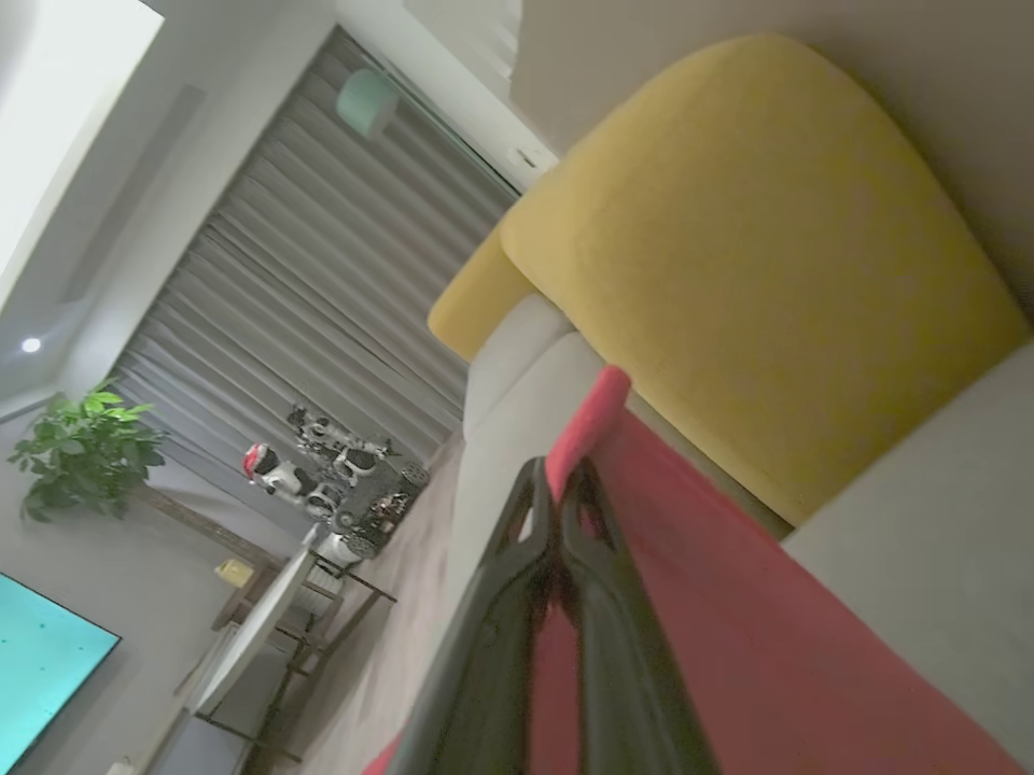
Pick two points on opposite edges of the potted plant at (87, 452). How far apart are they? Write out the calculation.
Real span: about 59.9 cm
Edge pixels: (84, 398), (90, 507)
Span in pixels = sqrt((90 - 84)^2 + (507 - 398)^2) = 109 px
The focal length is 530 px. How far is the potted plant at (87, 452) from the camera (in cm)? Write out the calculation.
Depth = focal length * real span / span in pixels = 530 * 59.9 / 109 = 291.3 cm
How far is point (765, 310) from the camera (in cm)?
45.0
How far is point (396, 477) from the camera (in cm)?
344.7
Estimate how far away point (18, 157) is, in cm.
224.4
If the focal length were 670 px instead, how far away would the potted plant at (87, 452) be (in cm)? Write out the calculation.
Depth = focal length * real span / span in pixels = 670 * 59.9 / 109 = 368.2 cm
